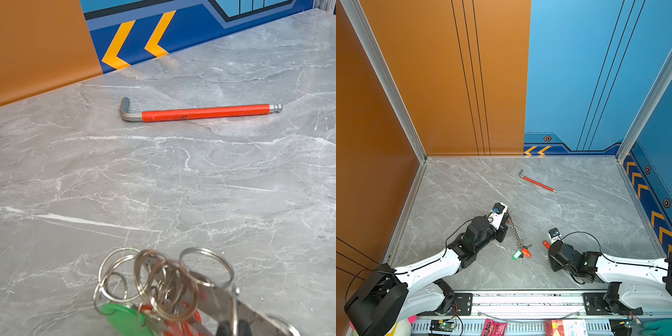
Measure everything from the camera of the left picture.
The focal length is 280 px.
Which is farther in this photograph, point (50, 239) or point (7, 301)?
point (50, 239)

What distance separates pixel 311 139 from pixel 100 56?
394 millimetres

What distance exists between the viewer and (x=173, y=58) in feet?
1.766

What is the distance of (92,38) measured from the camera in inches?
20.68

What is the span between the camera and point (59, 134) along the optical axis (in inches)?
16.45

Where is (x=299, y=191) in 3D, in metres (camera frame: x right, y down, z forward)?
(0.144, 0.024, 0.284)

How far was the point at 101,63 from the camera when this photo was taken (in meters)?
0.554

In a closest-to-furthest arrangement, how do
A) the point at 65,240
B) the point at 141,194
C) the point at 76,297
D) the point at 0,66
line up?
the point at 76,297, the point at 65,240, the point at 141,194, the point at 0,66

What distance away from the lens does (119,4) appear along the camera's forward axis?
514 mm

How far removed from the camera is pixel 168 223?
0.289 m

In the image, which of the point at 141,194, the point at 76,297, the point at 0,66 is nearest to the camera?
the point at 76,297

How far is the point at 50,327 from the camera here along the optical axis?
0.799ft

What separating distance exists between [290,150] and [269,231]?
119 mm

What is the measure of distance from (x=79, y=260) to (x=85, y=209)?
0.056 m

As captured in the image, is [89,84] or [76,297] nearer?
[76,297]

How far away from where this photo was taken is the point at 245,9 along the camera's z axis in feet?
2.021

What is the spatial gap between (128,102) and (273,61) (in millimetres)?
265

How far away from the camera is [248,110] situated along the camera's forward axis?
1.255 feet

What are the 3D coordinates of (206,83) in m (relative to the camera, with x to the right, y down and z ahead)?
(0.067, -0.130, 0.462)

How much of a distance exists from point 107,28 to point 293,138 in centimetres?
37.1

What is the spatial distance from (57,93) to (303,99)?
381 mm

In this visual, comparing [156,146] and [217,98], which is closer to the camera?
[156,146]

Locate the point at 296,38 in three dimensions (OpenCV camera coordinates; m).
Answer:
(0.265, -0.250, 0.540)
